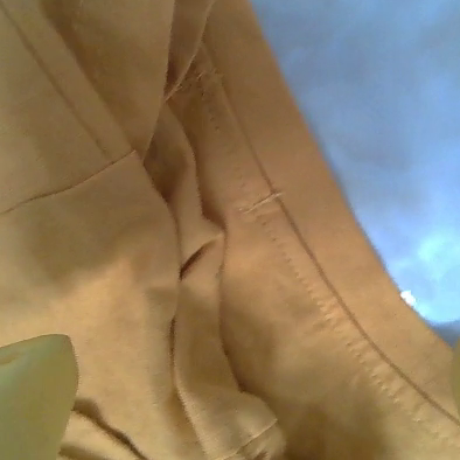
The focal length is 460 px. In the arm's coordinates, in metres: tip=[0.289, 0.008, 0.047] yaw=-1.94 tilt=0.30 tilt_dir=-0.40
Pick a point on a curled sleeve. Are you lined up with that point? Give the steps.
Curled sleeve: at (127, 5)
Spot straight below the gripper: (262, 284)
Gap right in the image ≈ -0.031 m
Gap up in the image ≈ 0.074 m
Image right, in the arm's axes = (cos(yaw), sin(yaw)) = (cos(-1.94), sin(-1.94)) = (-0.361, -0.933)
Image up, in the arm's axes = (-sin(yaw), cos(yaw)) = (0.933, -0.361)
Move = gap right · image right + gap up · image up = -0.031 · (-0.361, -0.933) + 0.074 · (0.933, -0.361) = (0.080, 0.002) m
New position = tip + move = (0.289, 0.008) + (0.080, 0.002) = (0.369, 0.010) m
Length of the move = √(0.080² + 0.002²) = 0.080 m
Lined up (within 0.02 m)? 0.080 ≥ 0.02, so no
